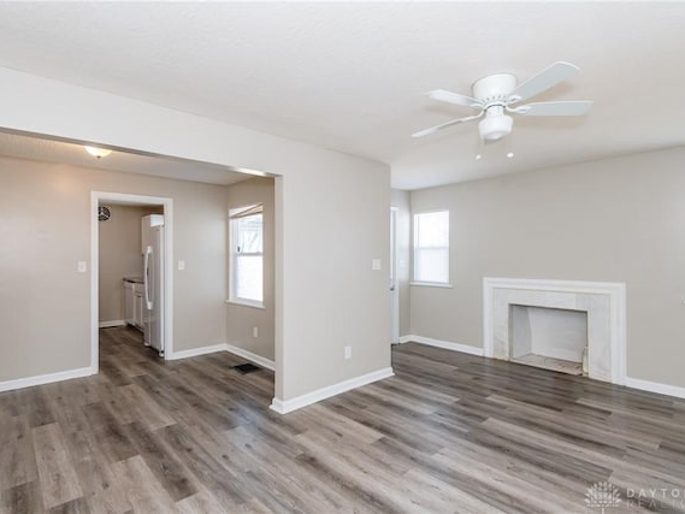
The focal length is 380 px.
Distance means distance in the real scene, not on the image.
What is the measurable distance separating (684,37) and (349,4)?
1.62 m

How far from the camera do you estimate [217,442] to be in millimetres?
2800

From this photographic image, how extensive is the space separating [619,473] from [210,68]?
348 centimetres

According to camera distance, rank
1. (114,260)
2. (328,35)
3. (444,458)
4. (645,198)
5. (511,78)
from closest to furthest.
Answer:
(328,35), (511,78), (444,458), (645,198), (114,260)

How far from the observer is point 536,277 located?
15.7 feet

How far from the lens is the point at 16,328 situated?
12.8 ft

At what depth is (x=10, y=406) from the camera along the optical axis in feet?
11.2

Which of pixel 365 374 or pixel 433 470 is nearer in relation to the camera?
pixel 433 470

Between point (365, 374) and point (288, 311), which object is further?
point (365, 374)

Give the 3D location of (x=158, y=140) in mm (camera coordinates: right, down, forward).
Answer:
(-1273, -806, 2606)

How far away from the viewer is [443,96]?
2008mm

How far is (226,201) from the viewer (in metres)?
5.55

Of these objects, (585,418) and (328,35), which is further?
(585,418)

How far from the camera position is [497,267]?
5.14 m

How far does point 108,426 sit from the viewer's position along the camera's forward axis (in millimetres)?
3025

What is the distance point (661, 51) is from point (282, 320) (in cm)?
304

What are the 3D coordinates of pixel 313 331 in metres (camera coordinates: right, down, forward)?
(-0.28, 0.71, 3.64)

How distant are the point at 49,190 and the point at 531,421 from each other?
5.27 metres

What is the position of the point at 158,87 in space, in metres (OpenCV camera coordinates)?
(-1.13, -1.04, 2.31)

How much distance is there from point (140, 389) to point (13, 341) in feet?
4.66

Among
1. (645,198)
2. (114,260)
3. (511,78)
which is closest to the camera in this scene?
(511,78)

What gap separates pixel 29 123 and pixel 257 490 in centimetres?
248

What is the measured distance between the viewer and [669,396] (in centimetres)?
377
